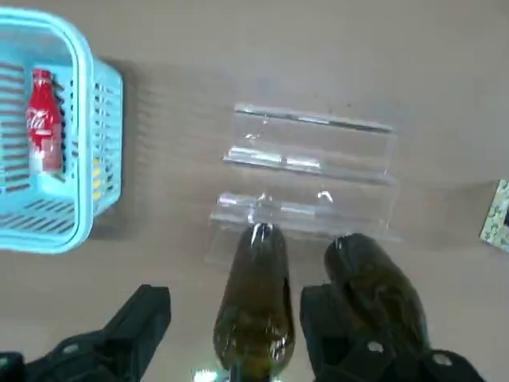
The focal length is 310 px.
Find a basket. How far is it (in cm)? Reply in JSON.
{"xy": [48, 211], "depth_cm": 53.9}
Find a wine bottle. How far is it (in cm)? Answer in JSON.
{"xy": [382, 306], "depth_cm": 30.9}
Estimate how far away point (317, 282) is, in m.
0.628
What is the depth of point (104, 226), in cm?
62.1
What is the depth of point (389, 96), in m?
0.549
